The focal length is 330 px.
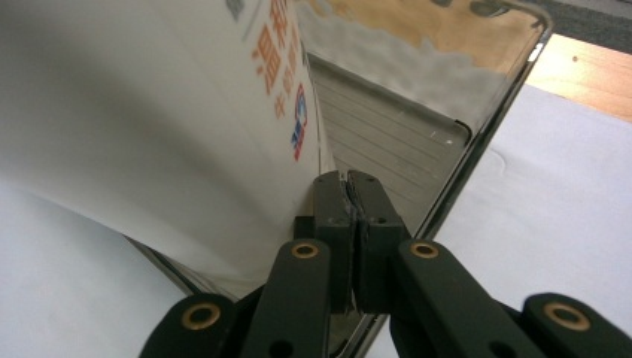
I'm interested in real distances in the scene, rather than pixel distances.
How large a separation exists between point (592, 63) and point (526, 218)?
0.151 m

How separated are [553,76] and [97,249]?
311 millimetres

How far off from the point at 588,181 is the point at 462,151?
0.212ft

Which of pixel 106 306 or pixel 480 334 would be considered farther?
pixel 106 306

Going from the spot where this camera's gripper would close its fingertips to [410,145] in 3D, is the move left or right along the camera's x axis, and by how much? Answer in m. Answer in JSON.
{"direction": "right", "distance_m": 0.047}

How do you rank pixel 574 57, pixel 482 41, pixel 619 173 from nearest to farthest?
1. pixel 482 41
2. pixel 619 173
3. pixel 574 57

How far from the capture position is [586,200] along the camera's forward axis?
0.166 m

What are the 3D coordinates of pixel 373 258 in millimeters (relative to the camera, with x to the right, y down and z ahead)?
(14, 19, 78)

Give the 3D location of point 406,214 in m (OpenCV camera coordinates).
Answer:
(0.048, 0.019, 0.170)

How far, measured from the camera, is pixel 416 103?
0.656 ft

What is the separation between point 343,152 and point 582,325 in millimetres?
145

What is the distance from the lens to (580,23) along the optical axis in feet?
3.564

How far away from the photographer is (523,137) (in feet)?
0.607

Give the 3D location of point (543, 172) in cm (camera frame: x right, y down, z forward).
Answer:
(12.4, -0.3, 17.5)

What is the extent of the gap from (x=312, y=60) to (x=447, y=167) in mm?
116

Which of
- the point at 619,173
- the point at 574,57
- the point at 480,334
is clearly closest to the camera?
the point at 480,334

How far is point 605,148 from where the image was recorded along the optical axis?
17.8 cm

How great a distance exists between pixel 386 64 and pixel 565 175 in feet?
0.377

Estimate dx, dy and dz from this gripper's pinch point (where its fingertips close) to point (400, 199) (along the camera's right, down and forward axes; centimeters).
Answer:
(3.7, 0.5, 6.2)

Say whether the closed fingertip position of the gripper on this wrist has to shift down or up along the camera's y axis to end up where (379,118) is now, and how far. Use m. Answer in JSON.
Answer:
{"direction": "up", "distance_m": 0.043}

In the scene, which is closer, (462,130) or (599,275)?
(599,275)

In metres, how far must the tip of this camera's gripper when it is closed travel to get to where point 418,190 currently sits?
0.079

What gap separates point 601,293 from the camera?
0.480ft

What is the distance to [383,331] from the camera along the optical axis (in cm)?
14.6

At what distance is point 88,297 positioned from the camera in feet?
0.541

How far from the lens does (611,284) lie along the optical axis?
14.8 centimetres

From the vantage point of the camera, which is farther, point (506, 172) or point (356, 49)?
point (356, 49)
